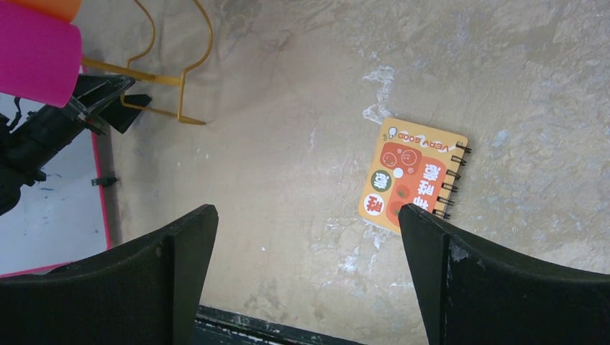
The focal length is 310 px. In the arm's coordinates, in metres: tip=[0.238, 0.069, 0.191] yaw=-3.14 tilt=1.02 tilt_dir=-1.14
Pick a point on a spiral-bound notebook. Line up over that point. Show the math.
Spiral-bound notebook: pixel (411, 176)
Where the gripper would land: (411, 192)
Offset right in the image ~ -0.001 m
Offset up in the image ~ 0.015 m
Image right, in the arm's axes = (cos(yaw), sin(yaw)) = (cos(-3.14), sin(-3.14)) = (-1.000, -0.002)
Image up, in the arm's axes = (-sin(yaw), cos(yaw)) = (0.002, -1.000)
Move = offset right * image right + offset up * image up = -0.001 * (-1.000, -0.002) + 0.015 * (0.002, -1.000) = (0.001, -0.015) m
New position = tip + move = (0.238, 0.069) + (0.001, -0.015) = (0.239, 0.054) m
Distance to move = sqrt(0.001**2 + (-0.015)**2) = 0.015 m
Lined up already (within 0.02 m)? 0.015 < 0.02, so yes
